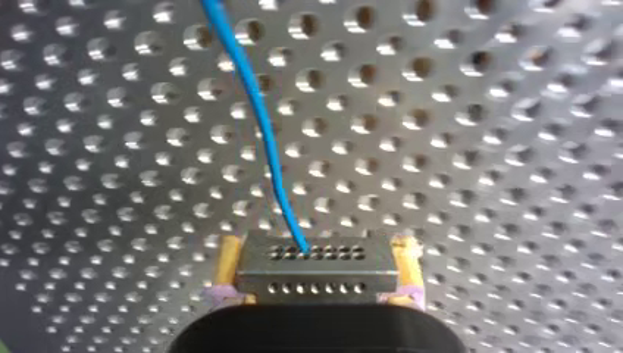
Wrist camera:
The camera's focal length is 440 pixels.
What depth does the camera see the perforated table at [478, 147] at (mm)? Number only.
177
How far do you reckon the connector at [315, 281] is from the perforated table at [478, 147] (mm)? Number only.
99
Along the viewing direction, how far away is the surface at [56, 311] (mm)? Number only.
273
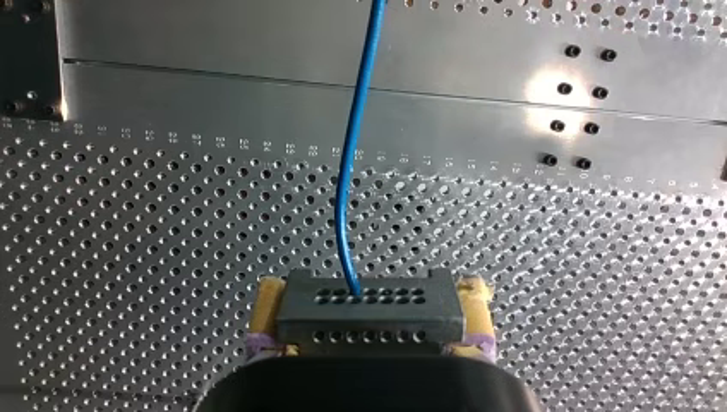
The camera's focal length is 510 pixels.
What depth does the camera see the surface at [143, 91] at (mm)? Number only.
431
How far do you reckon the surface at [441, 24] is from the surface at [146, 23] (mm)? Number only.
236
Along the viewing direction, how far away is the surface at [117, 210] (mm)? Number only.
461
